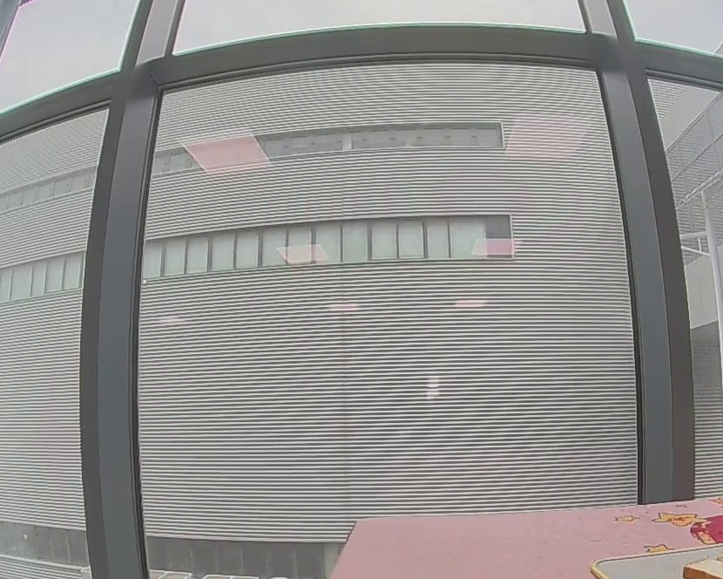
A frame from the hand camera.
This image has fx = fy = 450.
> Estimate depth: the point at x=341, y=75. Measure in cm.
141.0 centimetres
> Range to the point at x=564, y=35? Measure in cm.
132.4 centimetres
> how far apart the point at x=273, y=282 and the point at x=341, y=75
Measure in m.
0.686 metres
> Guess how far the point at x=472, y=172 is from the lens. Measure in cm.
127.8 centimetres
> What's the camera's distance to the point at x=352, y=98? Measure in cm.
138.3 centimetres
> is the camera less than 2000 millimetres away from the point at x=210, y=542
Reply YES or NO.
YES
